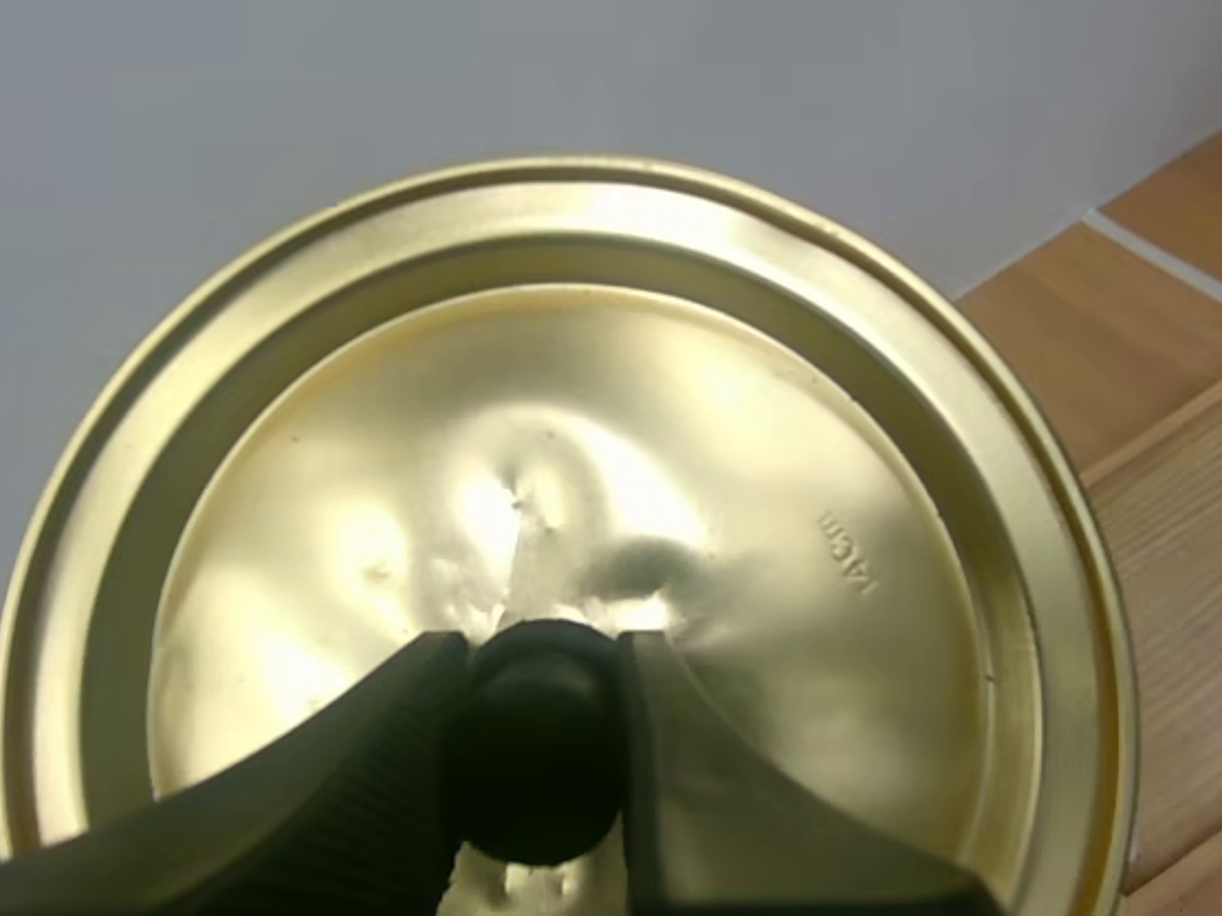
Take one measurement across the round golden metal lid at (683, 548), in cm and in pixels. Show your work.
Real span ~ 16.8 cm
Edges: (55, 474), (1116, 599)
Span in pixels = sqrt((1116 - 55)**2 + (599 - 474)**2) = 1068 px
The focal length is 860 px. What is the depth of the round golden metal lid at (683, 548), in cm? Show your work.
Depth = focal length * real span / span in pixels = 860 * 16.8 / 1068 = 13.5 cm
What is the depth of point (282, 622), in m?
0.144
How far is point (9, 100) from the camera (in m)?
0.241
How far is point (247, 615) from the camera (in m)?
0.145
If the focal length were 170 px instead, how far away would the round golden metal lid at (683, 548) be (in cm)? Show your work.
Depth = focal length * real span / span in pixels = 170 * 16.8 / 1068 = 2.7 cm
